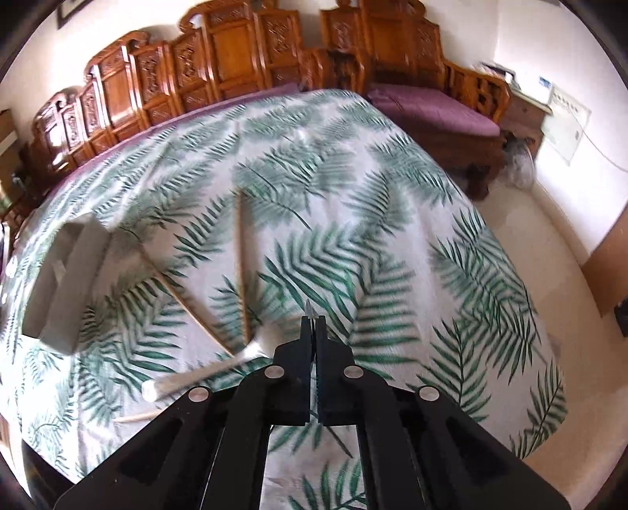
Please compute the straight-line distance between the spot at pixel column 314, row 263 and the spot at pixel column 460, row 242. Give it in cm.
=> 16.0cm
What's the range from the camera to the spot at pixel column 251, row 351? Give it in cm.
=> 17.4cm
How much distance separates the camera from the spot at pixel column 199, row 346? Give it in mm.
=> 181mm
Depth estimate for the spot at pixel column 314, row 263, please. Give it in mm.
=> 223mm
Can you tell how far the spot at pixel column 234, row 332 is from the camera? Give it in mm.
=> 188mm
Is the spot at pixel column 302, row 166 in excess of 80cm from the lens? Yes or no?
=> No
